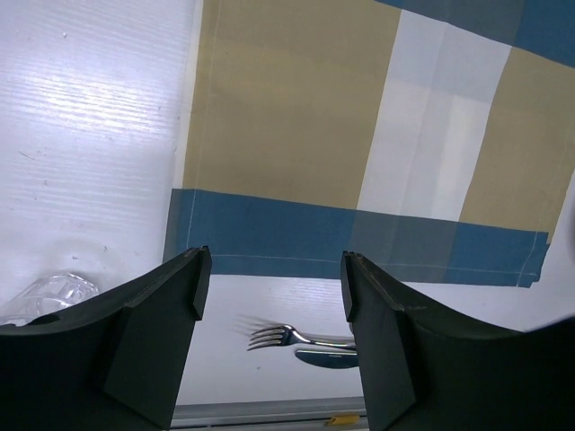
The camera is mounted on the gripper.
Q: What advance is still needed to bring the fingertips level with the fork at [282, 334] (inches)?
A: Something like 2.6in.
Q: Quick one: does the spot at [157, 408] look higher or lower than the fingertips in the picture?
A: The spot at [157, 408] is lower in the picture.
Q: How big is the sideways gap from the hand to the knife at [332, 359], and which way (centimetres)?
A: 5.9cm to the right.
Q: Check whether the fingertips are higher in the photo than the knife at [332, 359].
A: Yes.
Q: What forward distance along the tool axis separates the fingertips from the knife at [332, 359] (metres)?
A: 0.054m.
